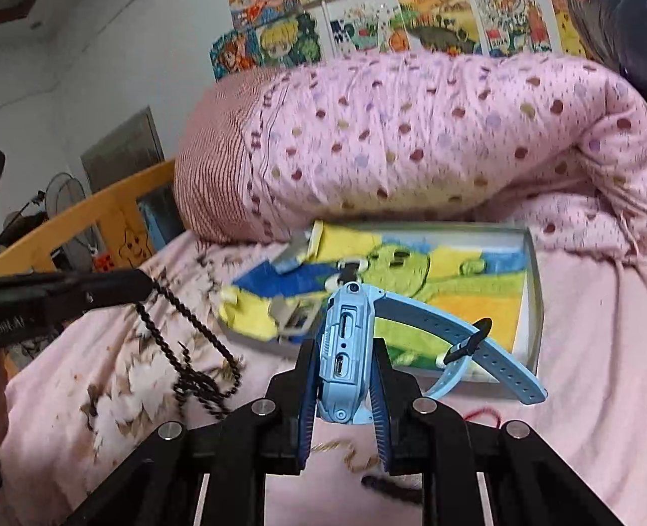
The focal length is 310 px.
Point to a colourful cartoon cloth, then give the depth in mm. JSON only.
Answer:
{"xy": [477, 287], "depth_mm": 328}

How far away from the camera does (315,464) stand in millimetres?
202

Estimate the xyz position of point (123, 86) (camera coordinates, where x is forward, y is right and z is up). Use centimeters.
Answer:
(127.2, -116.1, 100.5)

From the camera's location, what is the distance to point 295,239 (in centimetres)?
49.5

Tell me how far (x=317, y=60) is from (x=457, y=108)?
2.902 feet

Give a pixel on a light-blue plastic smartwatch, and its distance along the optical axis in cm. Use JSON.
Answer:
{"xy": [345, 356], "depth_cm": 10.2}

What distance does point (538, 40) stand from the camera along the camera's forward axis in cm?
67.1

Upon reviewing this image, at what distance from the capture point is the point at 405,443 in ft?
0.220

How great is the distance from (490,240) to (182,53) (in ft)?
4.909

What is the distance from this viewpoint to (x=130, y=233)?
2.001 ft

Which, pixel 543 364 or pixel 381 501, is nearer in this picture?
pixel 381 501

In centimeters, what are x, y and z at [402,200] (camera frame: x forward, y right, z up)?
(40.8, 10.8, 8.7)

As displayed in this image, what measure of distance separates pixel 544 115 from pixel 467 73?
14.9cm

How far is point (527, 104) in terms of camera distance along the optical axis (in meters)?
0.268

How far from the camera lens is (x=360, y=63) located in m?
0.496

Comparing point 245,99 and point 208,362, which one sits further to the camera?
point 245,99

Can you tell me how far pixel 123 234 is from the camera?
0.590 metres

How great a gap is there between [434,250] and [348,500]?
13.33 inches

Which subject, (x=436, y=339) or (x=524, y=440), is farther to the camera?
(x=436, y=339)
